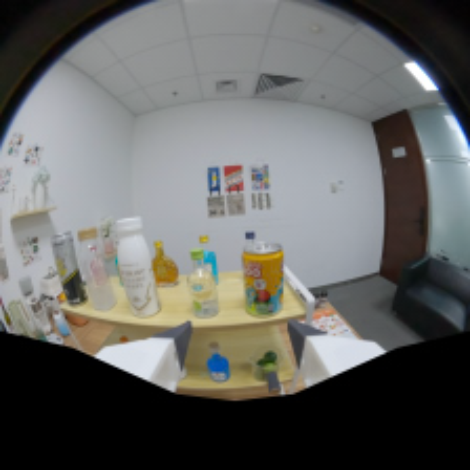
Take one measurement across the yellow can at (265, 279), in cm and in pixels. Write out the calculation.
Real span ≈ 4.8 cm
Edge pixels: (244, 279), (282, 279)
Span in pixels = 282 - 244 = 38 px
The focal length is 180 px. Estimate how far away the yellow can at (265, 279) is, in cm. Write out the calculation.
Depth = focal length × real span / span in pixels = 180 × 4.8 / 38 = 22.7 cm
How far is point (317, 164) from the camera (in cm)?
198.3
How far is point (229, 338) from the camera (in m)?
0.407
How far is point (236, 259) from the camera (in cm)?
213.3
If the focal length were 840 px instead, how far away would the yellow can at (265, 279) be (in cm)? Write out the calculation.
Depth = focal length × real span / span in pixels = 840 × 4.8 / 38 = 106.1 cm
